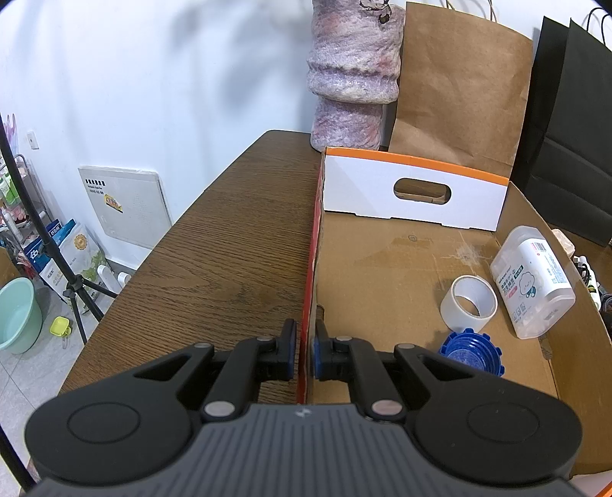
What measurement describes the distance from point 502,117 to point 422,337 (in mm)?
356

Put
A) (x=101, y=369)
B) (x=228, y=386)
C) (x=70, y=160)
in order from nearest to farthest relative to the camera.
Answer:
(x=228, y=386)
(x=101, y=369)
(x=70, y=160)

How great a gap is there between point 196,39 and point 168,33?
0.262 feet

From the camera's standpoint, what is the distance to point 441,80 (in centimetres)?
32.6

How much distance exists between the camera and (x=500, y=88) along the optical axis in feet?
0.956

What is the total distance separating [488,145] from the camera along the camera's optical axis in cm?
34.7

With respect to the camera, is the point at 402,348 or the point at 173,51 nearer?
the point at 402,348

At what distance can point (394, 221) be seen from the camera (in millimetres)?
307

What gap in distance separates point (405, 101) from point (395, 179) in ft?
0.628

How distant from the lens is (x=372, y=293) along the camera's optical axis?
23.5 cm

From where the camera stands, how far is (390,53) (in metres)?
0.290

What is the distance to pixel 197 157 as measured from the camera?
2.030 feet

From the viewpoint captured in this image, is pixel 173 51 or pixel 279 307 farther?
pixel 173 51

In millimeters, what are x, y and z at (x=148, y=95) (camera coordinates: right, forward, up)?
(-373, 525, 378)

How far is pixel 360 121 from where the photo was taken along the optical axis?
0.368 meters

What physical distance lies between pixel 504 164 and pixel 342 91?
0.907 feet

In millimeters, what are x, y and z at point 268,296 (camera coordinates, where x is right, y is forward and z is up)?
(-31, 232, -34)

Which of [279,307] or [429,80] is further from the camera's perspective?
[429,80]

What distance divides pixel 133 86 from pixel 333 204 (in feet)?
2.003

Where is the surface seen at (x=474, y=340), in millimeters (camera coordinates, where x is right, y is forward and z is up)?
(129, 185, -65)

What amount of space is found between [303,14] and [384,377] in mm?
523

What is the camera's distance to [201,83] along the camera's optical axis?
0.485m

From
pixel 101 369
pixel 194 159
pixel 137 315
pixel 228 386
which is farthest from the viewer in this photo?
pixel 194 159
